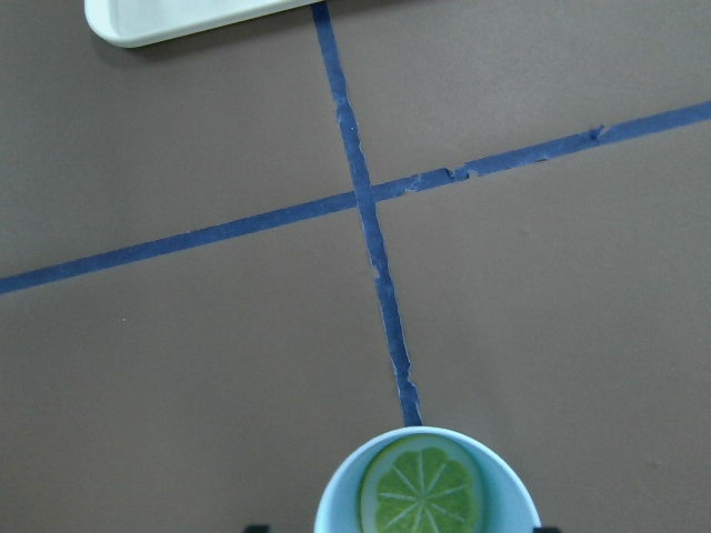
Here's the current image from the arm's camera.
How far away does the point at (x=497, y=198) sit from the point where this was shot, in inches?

11.0 in

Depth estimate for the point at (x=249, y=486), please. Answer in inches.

10.6 in

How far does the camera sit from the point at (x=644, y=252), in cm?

26.4 cm

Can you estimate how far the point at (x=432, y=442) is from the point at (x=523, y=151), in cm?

16.3 cm

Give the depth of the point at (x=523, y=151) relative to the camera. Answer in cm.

28.3 cm

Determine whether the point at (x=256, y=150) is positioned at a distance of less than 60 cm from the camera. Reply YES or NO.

YES

